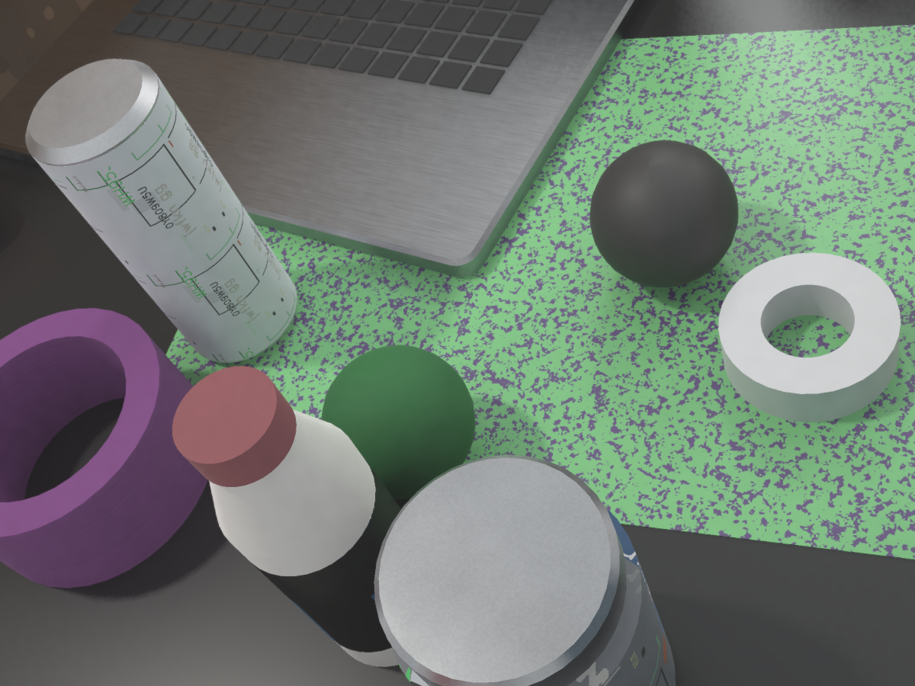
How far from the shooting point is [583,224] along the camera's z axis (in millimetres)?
465

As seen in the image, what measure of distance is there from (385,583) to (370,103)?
0.311m

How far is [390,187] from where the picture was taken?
0.495 meters

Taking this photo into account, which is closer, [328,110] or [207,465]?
[207,465]

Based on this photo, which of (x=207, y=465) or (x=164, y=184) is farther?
(x=164, y=184)

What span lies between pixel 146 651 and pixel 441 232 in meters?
0.208

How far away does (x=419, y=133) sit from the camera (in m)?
0.510

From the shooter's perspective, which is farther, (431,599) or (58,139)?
(58,139)

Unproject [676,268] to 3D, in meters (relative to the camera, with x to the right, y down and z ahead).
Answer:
(0.082, -0.028, 0.401)

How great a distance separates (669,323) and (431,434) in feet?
0.368

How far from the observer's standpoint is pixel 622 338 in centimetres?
42.5

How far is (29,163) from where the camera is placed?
1.997 feet

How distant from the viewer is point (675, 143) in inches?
15.96

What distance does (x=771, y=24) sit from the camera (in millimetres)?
503

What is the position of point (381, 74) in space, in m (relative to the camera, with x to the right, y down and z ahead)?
(-0.038, -0.136, 0.542)

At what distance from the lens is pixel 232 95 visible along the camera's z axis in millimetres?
570

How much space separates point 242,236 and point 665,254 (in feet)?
0.553

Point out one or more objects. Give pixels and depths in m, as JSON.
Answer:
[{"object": "can", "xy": [162, 206], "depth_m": 0.397}]
